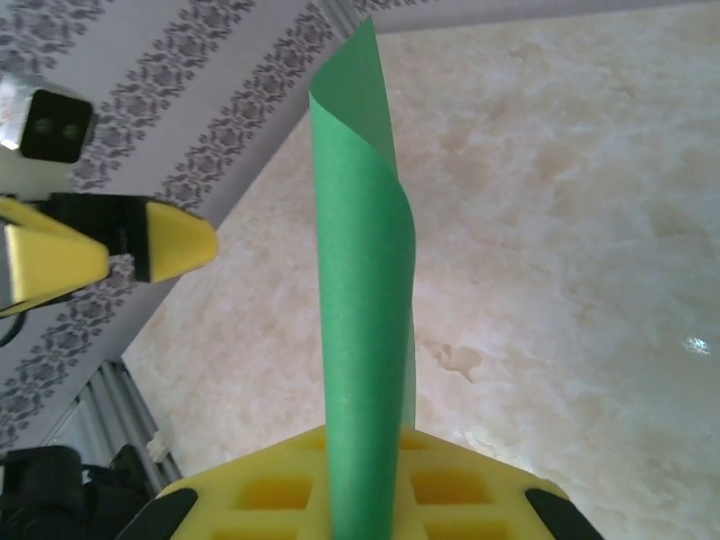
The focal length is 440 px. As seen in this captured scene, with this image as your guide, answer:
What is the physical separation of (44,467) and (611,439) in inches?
19.07

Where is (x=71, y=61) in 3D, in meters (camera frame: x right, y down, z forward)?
(-0.381, -0.281, 0.577)

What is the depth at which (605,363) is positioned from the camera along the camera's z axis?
12.57 inches

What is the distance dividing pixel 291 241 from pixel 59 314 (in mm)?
385

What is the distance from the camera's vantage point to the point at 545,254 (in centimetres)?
38.8

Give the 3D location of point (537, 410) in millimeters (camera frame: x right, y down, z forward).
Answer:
(132, 101, 330)

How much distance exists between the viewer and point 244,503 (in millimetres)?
67

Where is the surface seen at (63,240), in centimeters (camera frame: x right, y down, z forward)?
(-12.8, -1.5, 18.8)

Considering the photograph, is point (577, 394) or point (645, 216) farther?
point (645, 216)

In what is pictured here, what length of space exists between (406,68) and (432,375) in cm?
48.4

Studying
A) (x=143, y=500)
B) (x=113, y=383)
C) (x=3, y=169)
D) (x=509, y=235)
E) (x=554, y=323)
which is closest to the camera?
(x=3, y=169)

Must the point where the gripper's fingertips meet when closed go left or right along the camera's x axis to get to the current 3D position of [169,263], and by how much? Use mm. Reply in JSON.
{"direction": "left", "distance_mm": 132}

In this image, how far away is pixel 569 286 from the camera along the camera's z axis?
363 mm

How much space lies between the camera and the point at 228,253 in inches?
26.68

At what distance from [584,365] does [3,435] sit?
812 millimetres

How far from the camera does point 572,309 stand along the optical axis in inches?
13.86

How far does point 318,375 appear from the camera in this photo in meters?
0.46

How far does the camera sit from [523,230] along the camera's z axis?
1.354 feet

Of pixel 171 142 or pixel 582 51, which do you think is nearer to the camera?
pixel 582 51

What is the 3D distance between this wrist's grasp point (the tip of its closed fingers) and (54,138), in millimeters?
254

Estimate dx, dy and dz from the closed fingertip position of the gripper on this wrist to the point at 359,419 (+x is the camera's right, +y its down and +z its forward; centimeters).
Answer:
(-0.1, -1.7, -3.7)

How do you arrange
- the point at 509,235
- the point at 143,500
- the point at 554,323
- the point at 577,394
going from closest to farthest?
the point at 577,394 < the point at 554,323 < the point at 509,235 < the point at 143,500

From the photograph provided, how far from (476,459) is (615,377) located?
293 mm

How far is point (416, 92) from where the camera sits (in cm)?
61.7

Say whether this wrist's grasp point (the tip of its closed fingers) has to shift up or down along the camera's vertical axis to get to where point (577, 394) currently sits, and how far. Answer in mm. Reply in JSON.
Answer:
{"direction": "down", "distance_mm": 52}

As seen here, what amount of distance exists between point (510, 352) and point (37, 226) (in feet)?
1.07

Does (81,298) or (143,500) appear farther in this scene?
(81,298)
